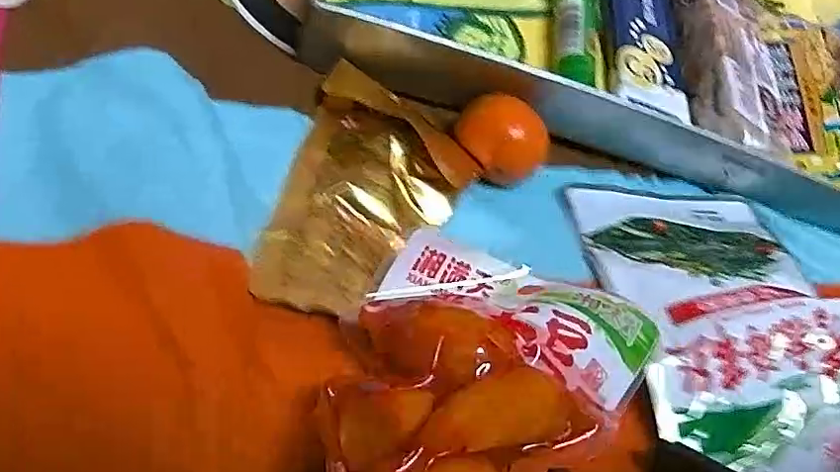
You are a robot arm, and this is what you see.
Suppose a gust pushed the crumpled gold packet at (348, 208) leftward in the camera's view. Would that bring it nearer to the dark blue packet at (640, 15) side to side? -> No
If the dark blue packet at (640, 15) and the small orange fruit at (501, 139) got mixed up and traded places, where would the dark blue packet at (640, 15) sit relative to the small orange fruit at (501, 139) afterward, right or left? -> Left
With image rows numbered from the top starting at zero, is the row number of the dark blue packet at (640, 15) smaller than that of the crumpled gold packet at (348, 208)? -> Yes
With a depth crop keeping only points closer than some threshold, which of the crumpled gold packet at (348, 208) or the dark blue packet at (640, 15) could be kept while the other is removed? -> The crumpled gold packet
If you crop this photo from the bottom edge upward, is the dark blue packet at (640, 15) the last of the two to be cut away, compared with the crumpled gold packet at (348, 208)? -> Yes
